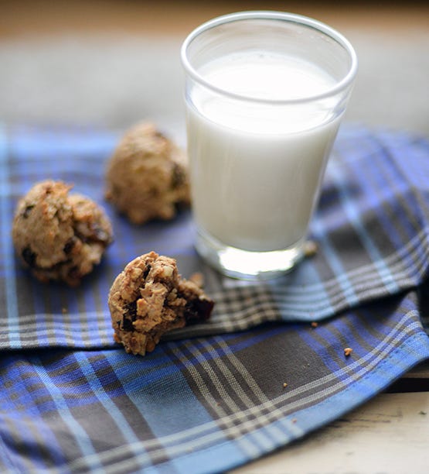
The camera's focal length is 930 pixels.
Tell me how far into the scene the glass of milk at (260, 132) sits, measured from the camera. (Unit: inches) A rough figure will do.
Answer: 15 inches
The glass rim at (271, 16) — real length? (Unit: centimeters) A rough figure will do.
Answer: 7 centimeters
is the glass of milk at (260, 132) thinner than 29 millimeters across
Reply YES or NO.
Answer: NO
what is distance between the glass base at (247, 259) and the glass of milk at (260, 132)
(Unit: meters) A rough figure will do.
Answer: 0.08 meters
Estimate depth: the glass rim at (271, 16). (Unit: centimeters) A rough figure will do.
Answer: 41 centimeters
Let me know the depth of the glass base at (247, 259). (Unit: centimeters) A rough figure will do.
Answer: 43 centimeters
